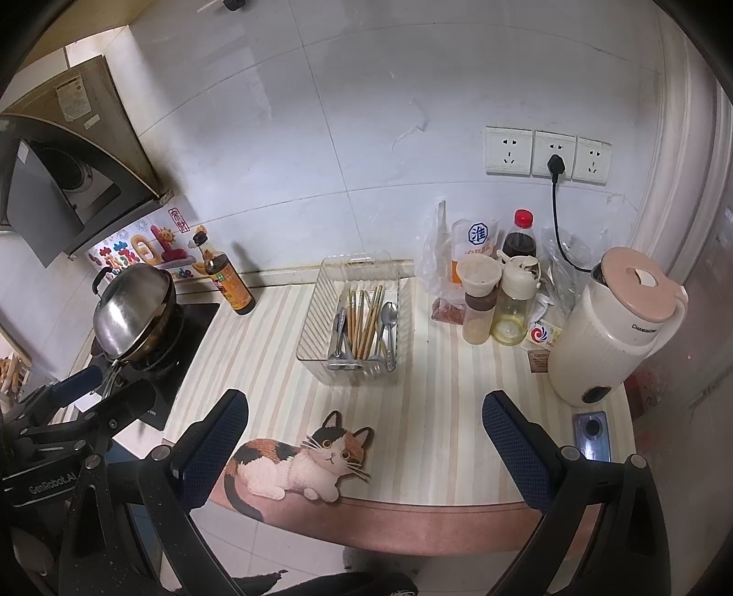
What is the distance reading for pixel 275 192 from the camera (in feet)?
1.766

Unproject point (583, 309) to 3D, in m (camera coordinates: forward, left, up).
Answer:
(0.312, -0.307, 0.003)

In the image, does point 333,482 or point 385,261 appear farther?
point 385,261

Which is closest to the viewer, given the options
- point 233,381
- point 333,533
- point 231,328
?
point 333,533

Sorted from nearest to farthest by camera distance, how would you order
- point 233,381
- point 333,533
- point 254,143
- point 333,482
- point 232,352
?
1. point 333,533
2. point 333,482
3. point 254,143
4. point 233,381
5. point 232,352

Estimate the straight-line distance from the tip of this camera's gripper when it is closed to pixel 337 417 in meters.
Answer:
0.387

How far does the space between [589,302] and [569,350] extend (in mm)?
96

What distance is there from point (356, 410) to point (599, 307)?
0.422 m

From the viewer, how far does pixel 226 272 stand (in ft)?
1.995

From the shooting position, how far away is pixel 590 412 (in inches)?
14.15

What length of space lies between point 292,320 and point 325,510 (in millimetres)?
426

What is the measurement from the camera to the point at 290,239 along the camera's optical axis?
63.6cm

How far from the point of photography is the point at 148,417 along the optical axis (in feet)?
1.777

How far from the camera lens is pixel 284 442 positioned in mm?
467

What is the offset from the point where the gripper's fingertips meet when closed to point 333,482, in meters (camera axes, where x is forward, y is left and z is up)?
(0.276, 0.054, -0.243)

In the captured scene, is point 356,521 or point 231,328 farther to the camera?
point 231,328

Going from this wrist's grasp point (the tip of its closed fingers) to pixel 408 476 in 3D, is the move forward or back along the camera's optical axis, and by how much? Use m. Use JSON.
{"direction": "forward", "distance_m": 0.261}

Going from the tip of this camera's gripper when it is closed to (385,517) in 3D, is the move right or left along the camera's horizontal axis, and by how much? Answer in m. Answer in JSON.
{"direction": "right", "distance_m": 0.029}

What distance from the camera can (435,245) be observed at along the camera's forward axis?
1.674ft

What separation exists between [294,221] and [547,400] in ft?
2.044

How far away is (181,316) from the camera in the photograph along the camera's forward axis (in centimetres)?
67.2

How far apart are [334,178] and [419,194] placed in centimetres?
16.7

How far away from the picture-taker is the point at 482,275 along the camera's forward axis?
16.11 inches

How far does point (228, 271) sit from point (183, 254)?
0.261 m

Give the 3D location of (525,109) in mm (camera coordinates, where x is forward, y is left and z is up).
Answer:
(321, -263, 333)

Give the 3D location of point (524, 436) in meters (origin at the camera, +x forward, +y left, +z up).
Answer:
(0.077, -0.053, -0.041)

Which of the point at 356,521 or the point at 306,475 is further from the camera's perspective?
the point at 306,475
